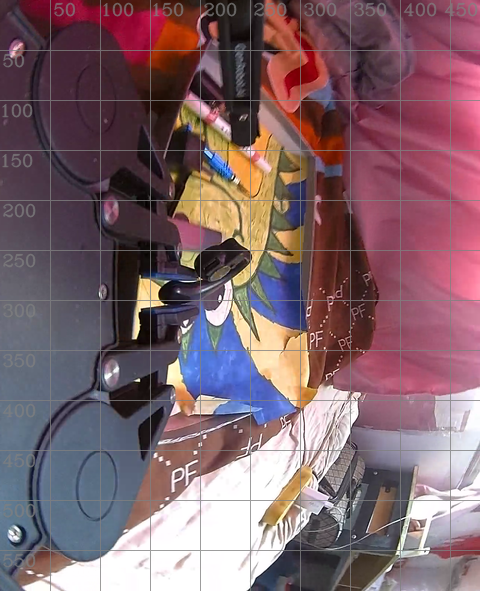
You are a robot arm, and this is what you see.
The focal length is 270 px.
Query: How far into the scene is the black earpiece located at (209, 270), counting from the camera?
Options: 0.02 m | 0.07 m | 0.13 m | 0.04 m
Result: 0.13 m
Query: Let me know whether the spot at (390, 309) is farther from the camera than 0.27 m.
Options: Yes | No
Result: Yes
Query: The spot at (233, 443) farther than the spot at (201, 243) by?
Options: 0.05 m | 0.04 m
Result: 0.05 m
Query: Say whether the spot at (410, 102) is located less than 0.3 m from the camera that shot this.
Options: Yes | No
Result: No
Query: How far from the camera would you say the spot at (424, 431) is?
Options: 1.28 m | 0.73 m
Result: 0.73 m
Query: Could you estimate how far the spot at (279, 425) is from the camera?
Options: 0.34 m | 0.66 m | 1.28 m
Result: 0.34 m
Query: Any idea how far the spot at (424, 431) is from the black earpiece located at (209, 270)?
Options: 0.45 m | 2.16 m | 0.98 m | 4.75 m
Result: 0.98 m
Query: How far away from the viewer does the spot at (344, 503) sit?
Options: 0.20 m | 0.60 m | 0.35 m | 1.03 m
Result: 0.60 m
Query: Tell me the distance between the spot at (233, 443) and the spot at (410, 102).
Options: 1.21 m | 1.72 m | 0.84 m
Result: 0.84 m
